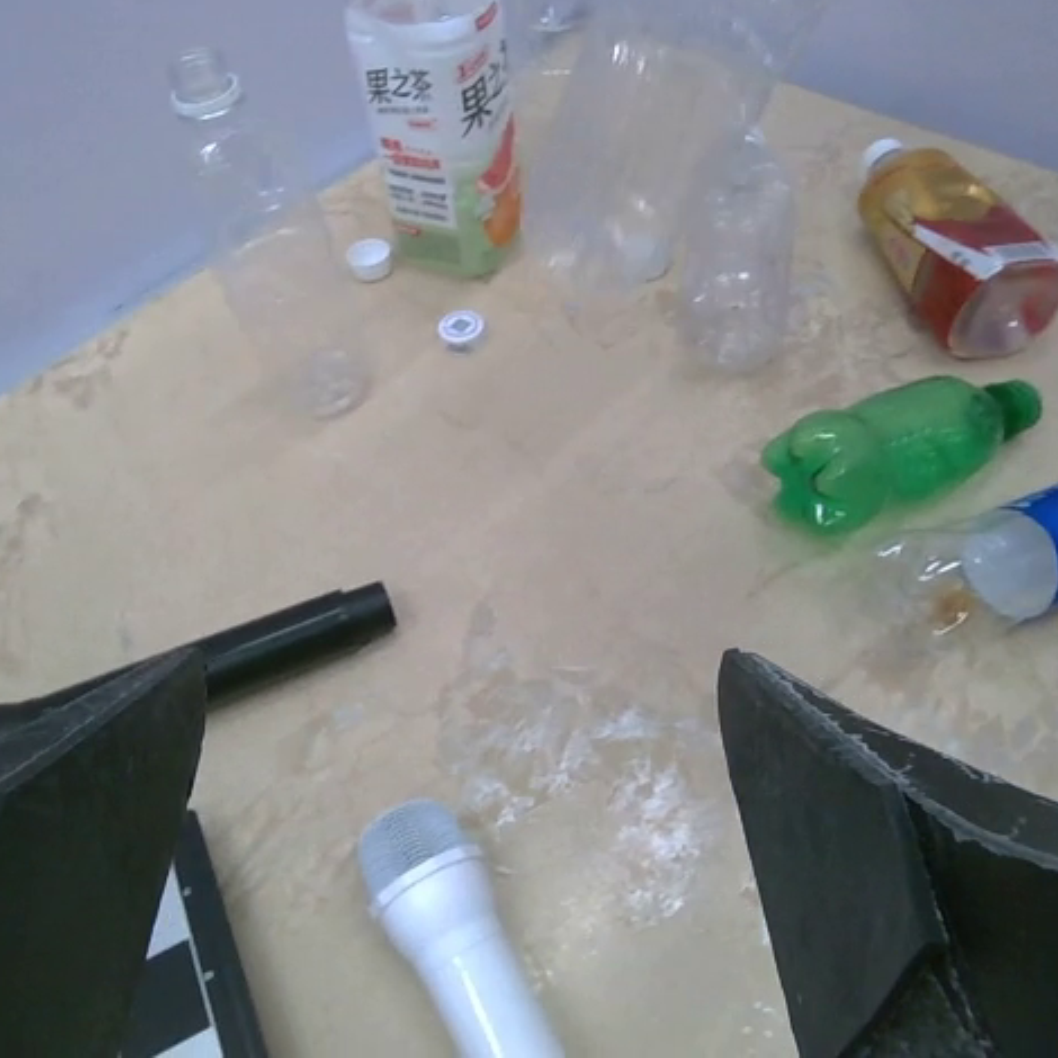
Measured across, the labelled bottle @ [980, 275] comes to 8.0 cm.
Based on the photo, the length of the labelled bottle @ [980, 275] is estimated at 14.8 cm.
Straight-line distance, the white microphone @ [426, 876] to the labelled bottle @ [980, 275]: 42.3 cm.
